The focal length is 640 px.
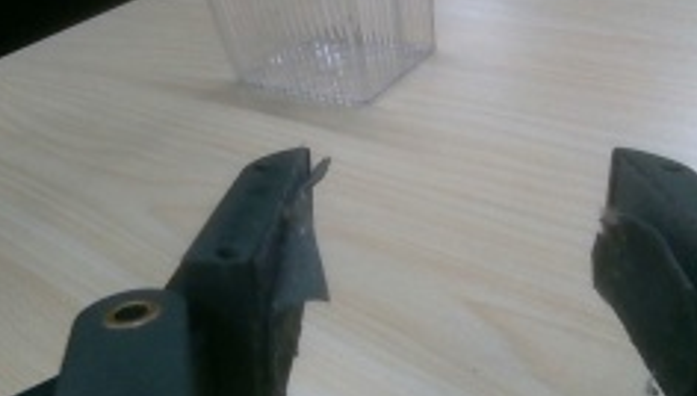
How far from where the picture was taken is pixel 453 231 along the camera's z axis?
250mm

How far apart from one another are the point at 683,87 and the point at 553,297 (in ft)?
0.517

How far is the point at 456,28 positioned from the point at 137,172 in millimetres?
213

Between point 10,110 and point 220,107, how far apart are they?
0.481ft

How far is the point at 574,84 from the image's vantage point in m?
0.322

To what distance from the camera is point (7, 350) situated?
24.5 cm

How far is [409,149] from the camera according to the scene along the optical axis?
301 mm

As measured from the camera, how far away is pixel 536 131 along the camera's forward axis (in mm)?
294

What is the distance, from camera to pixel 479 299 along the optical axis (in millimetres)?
219

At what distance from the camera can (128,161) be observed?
341 mm

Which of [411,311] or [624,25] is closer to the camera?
[411,311]

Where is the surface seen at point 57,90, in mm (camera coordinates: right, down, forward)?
(-191, -72, 436)

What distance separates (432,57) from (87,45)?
0.901 feet

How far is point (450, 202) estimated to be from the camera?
265mm

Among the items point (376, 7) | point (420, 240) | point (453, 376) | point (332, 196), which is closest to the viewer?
point (453, 376)

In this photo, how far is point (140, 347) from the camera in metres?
0.065

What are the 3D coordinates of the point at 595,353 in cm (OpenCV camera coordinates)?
(7.5, 4.7, 19.3)

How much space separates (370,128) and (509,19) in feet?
0.479

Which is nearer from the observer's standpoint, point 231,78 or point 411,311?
point 411,311

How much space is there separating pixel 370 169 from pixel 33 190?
0.172 metres

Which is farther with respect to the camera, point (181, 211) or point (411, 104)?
point (411, 104)

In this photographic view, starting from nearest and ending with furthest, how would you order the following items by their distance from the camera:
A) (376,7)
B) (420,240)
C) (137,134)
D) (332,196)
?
(420,240), (332,196), (376,7), (137,134)

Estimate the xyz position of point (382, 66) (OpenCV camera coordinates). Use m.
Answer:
(0.019, -0.071, 0.340)
